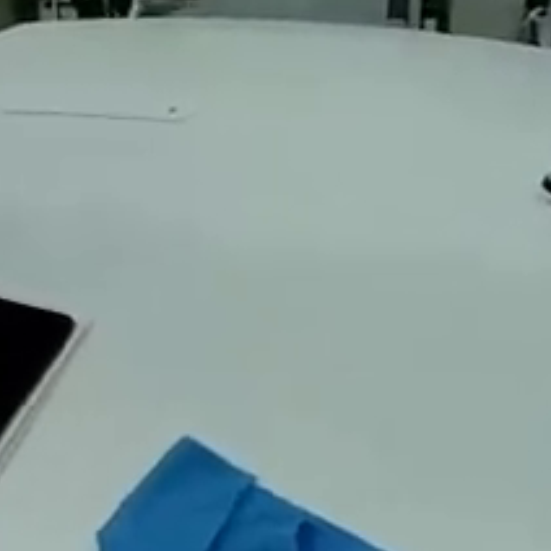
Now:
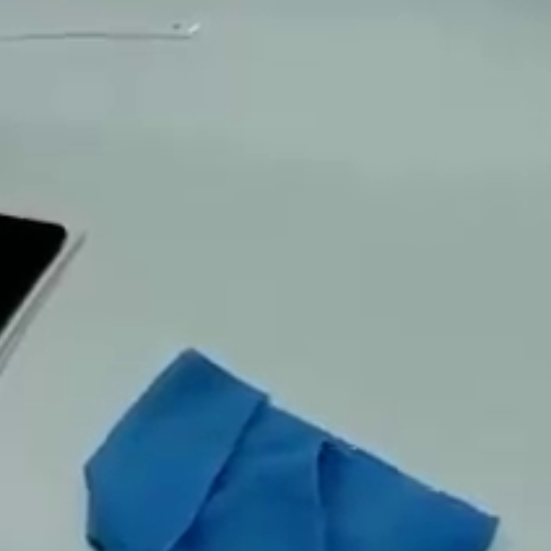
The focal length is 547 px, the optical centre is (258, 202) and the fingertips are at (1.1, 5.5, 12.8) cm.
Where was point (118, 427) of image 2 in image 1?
[126, 501]
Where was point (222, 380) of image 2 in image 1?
[216, 464]
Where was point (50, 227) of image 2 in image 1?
[59, 317]
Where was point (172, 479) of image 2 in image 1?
[173, 546]
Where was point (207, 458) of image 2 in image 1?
[202, 529]
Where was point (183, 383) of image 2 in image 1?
[182, 465]
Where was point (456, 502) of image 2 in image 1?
out of view
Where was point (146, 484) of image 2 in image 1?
[151, 550]
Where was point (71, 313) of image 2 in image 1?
[82, 399]
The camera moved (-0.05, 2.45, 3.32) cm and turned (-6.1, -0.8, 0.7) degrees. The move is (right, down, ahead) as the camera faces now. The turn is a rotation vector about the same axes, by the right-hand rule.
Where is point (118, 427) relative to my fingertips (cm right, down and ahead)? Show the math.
Match in image 1: (126, 501)
Lens distortion: too large to triangulate
Estimated depth ≈ 19.7 cm
Right of the camera ≈ -5.5 cm
Down from the camera ≈ 8.9 cm
Offset = (right, down, depth) - fingertips = (-5.5, 8.9, 19.7) - (1.1, 5.5, 12.8) = (-6.6, 3.4, 6.9) cm
If I closed now, would that point be between the fingertips? no
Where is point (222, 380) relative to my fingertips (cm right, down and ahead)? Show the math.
Match in image 1: (216, 464)
Lens distortion: too large to triangulate
Estimated depth ≈ 21.7 cm
Right of the camera ≈ -1.5 cm
Down from the camera ≈ 7.4 cm
Offset = (right, down, depth) - fingertips = (-1.5, 7.4, 21.7) - (1.1, 5.5, 12.8) = (-2.6, 1.9, 8.9) cm
If I closed now, would that point be between the fingertips? no
